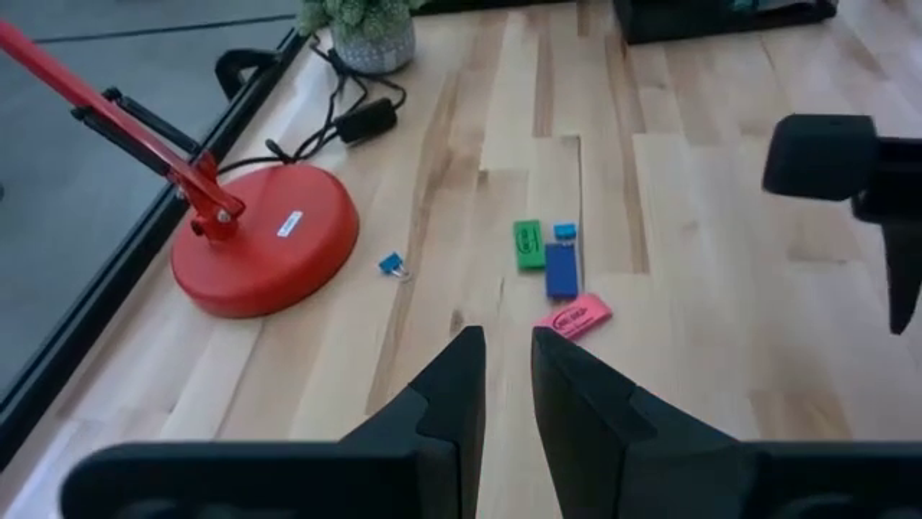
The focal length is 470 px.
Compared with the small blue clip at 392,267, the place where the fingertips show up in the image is lower.
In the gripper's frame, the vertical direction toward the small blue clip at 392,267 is down.
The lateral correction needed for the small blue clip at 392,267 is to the left.
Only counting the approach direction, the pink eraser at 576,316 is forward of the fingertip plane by 0.17 m.
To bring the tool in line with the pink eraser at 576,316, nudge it right.
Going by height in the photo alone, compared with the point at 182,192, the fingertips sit lower.
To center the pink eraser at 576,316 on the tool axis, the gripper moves 0.06 m to the right and 0.08 m down.
